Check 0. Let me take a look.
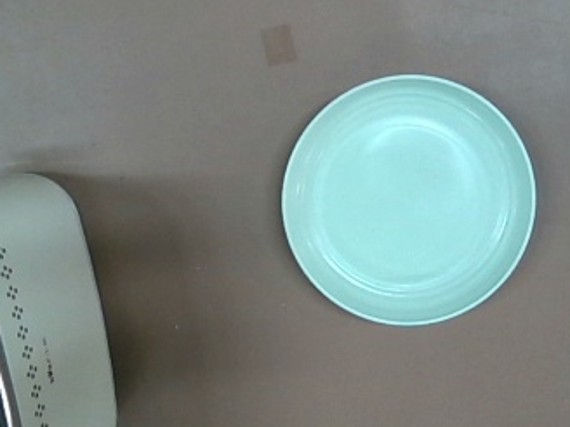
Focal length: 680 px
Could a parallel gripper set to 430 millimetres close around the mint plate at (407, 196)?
yes
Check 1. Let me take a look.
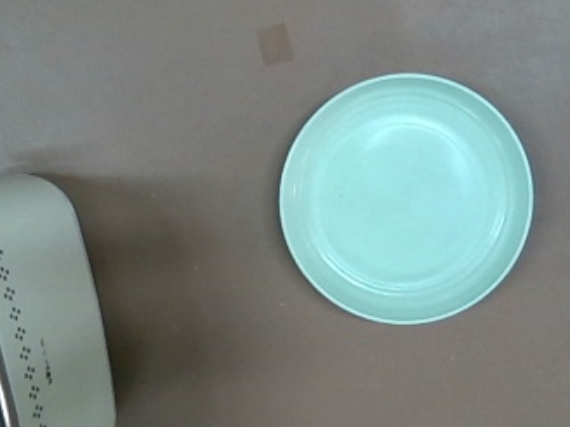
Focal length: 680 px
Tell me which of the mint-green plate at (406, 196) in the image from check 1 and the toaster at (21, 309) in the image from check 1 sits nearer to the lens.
toaster
